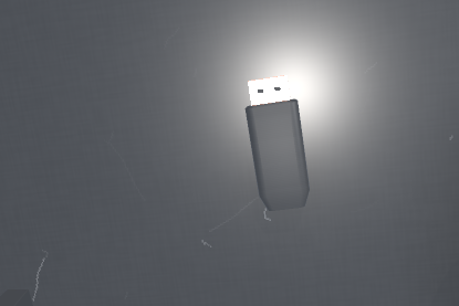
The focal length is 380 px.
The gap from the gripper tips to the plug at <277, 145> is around 6 centimeters.
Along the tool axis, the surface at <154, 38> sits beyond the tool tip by 8 centimeters.
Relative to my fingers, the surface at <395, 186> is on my right.
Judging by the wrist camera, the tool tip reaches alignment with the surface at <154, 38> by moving up.
